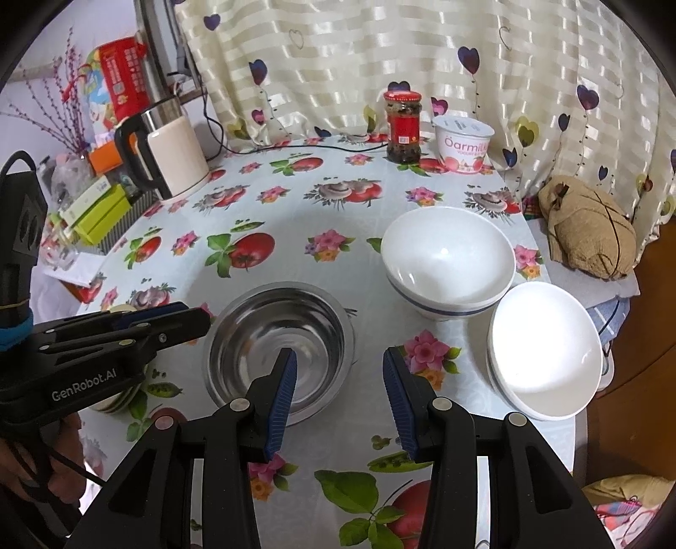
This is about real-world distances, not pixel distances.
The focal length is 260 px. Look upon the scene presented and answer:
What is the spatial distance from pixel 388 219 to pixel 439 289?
0.462 feet

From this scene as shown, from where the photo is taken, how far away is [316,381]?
0.689 feet

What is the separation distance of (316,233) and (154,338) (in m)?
0.253

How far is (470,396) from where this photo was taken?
7.11 inches

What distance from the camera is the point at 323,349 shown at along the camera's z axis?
22.6cm

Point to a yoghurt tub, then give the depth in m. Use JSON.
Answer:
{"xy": [462, 143], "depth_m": 0.345}

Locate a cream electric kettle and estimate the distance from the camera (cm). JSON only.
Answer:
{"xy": [168, 154], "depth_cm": 40.6}

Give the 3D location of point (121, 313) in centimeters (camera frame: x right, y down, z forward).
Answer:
(-14.4, 1.8, 12.9)

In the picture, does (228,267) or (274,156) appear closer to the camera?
(228,267)

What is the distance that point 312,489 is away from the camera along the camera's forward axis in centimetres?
15.3

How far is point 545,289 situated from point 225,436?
23.1cm

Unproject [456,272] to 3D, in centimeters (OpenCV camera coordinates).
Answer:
(11.2, -1.4, 22.5)

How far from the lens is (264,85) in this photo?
42.4 cm

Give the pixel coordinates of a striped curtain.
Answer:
[380,54]

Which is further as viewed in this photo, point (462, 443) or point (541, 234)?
point (541, 234)

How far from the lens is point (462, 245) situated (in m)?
0.218

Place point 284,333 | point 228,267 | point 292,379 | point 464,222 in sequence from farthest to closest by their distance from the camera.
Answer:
point 228,267 > point 284,333 > point 464,222 > point 292,379

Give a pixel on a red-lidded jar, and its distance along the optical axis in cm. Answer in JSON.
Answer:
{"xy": [404, 126], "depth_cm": 37.1}

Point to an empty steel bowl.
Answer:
(280, 343)

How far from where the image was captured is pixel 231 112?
1.565 ft

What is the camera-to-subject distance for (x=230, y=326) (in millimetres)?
220

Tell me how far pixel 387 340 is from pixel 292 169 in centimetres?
39.8
